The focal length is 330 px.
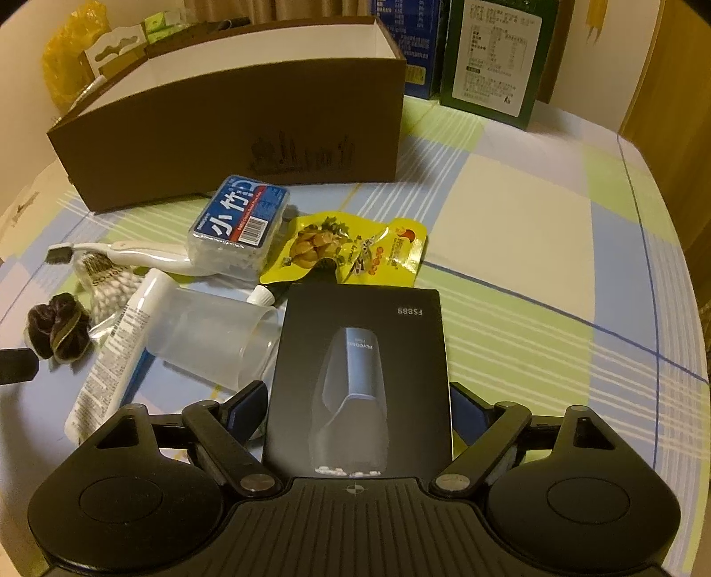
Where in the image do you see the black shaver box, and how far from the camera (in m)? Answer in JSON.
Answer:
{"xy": [360, 373], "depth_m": 0.119}

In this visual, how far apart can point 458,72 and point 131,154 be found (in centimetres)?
37.6

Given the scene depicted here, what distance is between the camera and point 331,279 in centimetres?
20.7

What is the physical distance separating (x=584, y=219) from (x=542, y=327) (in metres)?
0.149

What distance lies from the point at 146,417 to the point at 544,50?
1.492 ft

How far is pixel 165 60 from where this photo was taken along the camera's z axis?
31.7 centimetres

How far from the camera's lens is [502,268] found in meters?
0.227

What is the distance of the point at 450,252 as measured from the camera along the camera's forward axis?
234 millimetres

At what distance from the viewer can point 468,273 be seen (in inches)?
8.83

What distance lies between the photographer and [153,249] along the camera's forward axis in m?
0.208

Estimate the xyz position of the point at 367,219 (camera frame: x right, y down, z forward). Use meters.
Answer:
(0.010, -0.068, 0.252)

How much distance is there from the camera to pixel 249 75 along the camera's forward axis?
18.3 centimetres

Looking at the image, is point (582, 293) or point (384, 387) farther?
point (582, 293)

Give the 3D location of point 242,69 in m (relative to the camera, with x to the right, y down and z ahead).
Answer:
(-0.078, -0.165, 0.178)

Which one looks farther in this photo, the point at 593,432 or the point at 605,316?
the point at 605,316

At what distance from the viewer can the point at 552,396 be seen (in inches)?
6.85

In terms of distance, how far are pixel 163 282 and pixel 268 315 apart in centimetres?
7.9

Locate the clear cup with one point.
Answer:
(213,340)

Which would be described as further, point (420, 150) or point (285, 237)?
point (420, 150)
